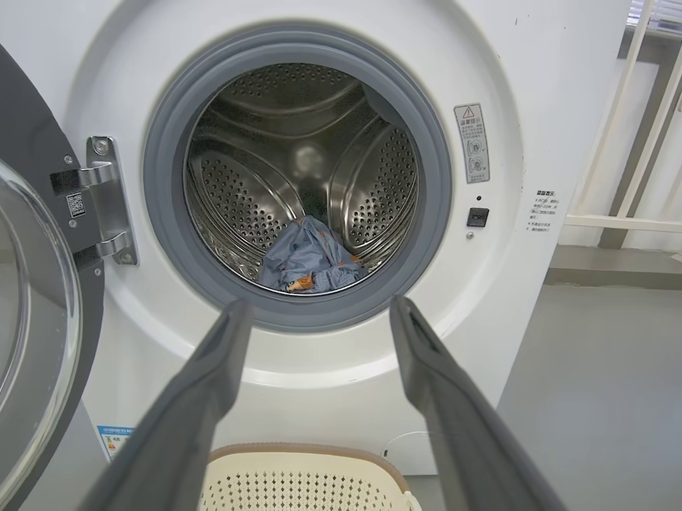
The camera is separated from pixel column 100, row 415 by 461 millimeters.
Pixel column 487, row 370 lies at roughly 463 millimeters from the camera.
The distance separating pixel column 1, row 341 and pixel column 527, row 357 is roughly 955 millimeters.
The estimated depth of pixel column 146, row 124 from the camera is 310 millimeters.
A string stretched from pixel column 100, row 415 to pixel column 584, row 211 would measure 1522 millimeters.
